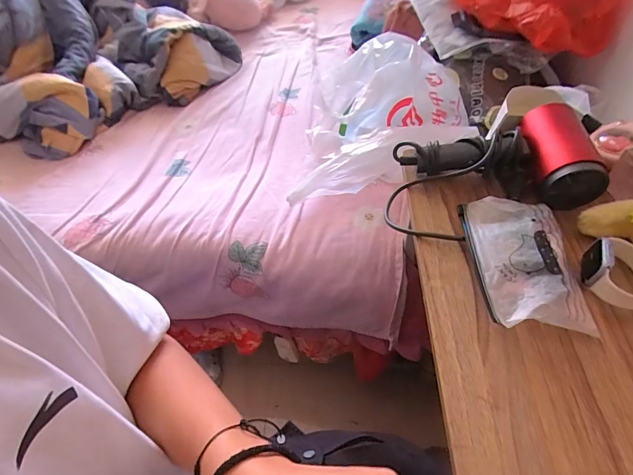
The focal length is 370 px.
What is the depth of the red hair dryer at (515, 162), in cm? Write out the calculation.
Edges: (404, 165), (579, 119)
True size ≈ 23.5 cm
Apparent size = √((579 - 404)² + (165 - 119)²) = 181 px
Distance from the camera = focal length · true size / apparent size = 370 · 23.5 / 181 = 48.0 cm
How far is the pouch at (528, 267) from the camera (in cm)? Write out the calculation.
Edges: (459, 206), (599, 337)
True size ≈ 20.3 cm
Apparent size = √((599 - 459)² + (337 - 206)²) = 192 px
Distance from the camera = focal length · true size / apparent size = 370 · 20.3 / 192 = 39.1 cm
